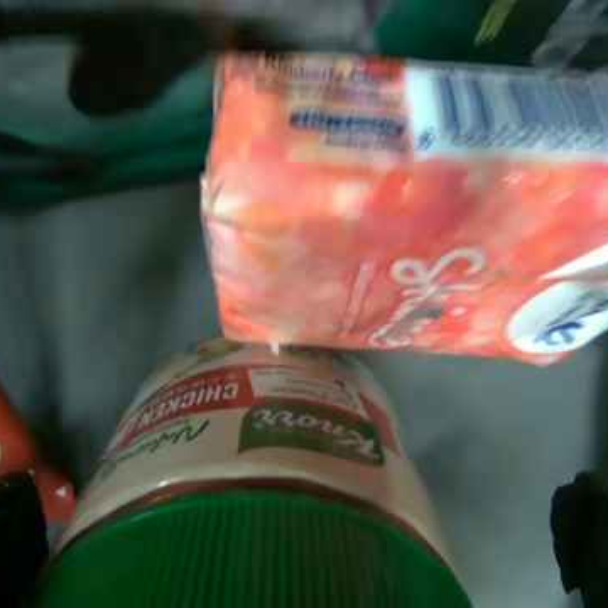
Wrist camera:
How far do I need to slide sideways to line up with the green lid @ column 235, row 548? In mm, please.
left by 7 millimeters
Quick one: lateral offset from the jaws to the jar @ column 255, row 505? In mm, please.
left by 5 millimeters
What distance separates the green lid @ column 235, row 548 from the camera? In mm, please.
62 millimeters
